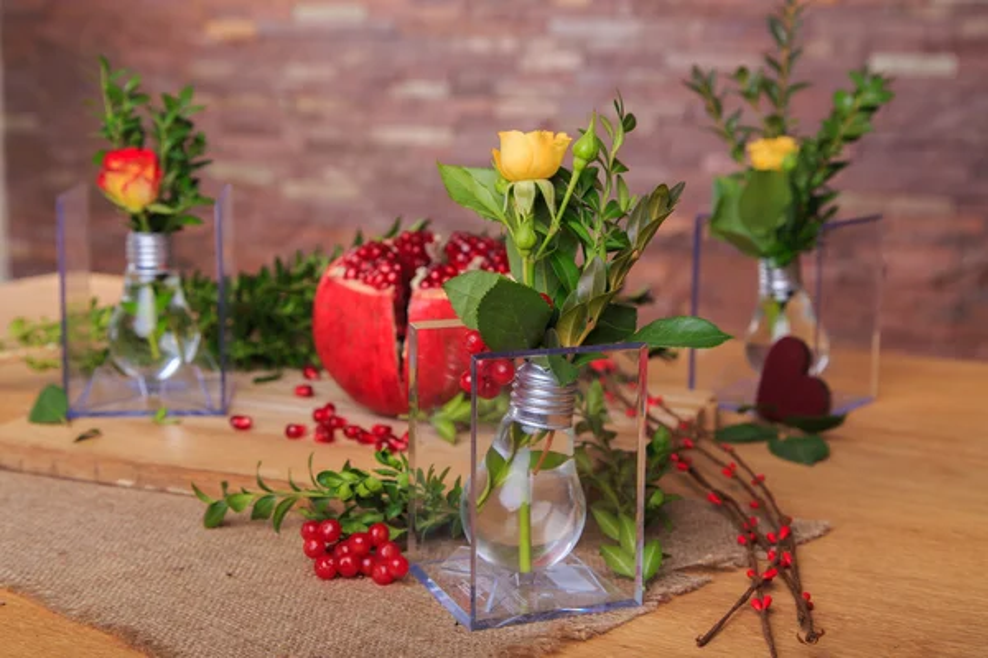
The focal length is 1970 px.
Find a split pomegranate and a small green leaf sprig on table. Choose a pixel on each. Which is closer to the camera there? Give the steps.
Split pomegranate: pixel (387, 311), depth ≈ 121.7 cm
Small green leaf sprig on table: pixel (351, 497), depth ≈ 102.5 cm
Comparison: 102.5 < 121.7
Closer to the camera: small green leaf sprig on table
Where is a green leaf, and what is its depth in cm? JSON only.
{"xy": [680, 333], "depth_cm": 93.2}
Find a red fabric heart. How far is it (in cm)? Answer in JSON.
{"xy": [791, 384], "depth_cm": 127.6}
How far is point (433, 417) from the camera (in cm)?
97.5
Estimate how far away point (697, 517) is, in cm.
108.5
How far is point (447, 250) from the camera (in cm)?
124.5
